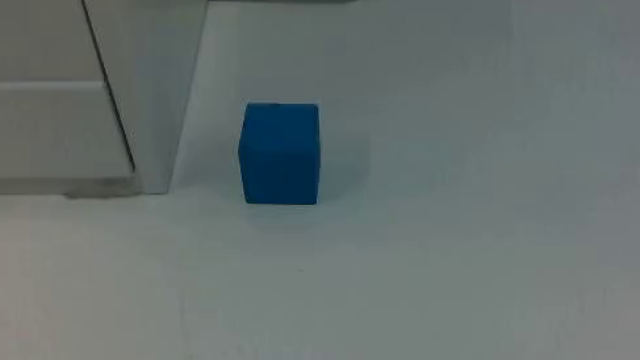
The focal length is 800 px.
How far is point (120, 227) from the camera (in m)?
0.548
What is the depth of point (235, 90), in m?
0.644
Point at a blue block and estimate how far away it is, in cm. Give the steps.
Position in the image: (280, 135)
Endpoints: (279, 104), (279, 202)
Apparent size = 202 − 104 = 98 px
Actual size ≈ 6.6 cm
Distance from the camera = focal length × actual size ÷ apparent size = 800 × 6.6 ÷ 98 = 53.9 cm
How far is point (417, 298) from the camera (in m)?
0.504
